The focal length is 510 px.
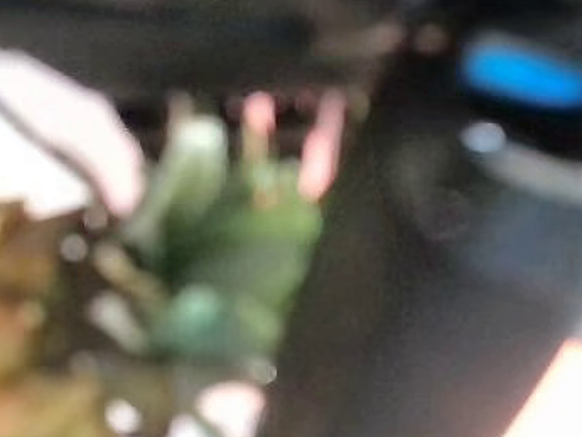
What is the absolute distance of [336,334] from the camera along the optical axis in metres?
0.06

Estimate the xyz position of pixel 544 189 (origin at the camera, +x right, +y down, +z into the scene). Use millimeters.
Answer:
(23, -3, 49)

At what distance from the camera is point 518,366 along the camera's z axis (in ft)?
0.19

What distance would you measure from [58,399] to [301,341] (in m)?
0.07

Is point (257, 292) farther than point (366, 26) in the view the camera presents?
Yes

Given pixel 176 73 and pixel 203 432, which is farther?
pixel 203 432

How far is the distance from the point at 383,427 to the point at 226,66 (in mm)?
51

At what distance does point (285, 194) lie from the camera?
0.387ft

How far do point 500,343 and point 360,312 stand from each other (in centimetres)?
1.5

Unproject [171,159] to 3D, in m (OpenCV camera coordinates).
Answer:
(-0.027, -0.013, 0.114)

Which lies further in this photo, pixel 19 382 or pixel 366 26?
pixel 19 382

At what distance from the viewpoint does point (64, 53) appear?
0.06 metres

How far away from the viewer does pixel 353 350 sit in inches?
2.39

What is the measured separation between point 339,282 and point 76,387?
0.08 meters

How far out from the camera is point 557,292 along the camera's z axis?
0.177 feet

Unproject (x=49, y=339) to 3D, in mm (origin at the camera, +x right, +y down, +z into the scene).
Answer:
(-56, 28, 114)

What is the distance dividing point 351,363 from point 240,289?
0.05 metres

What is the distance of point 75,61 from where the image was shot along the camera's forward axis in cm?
6.6

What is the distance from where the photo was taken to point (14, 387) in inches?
4.29

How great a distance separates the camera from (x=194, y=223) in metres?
0.12

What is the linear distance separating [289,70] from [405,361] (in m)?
0.04
